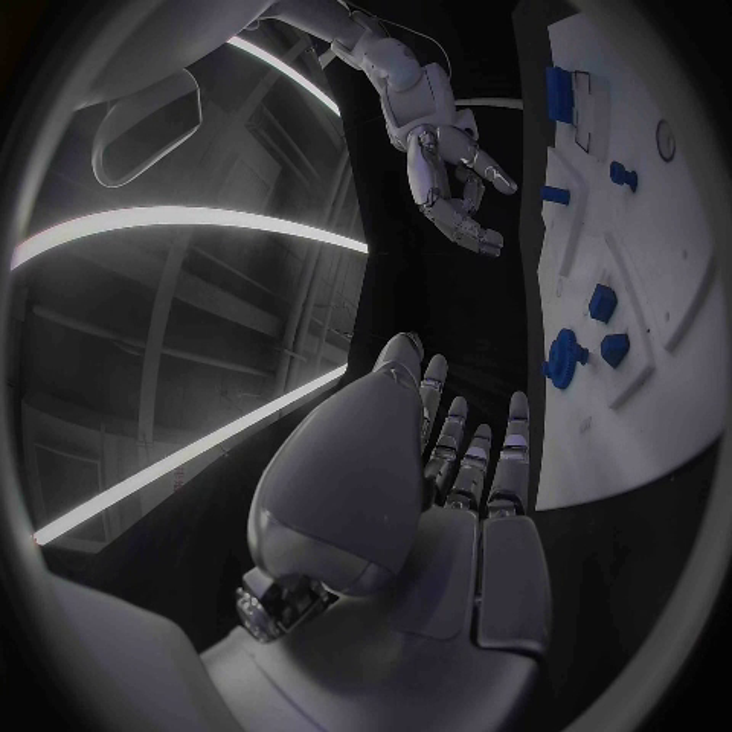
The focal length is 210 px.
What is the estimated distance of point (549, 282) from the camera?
0.820 feet
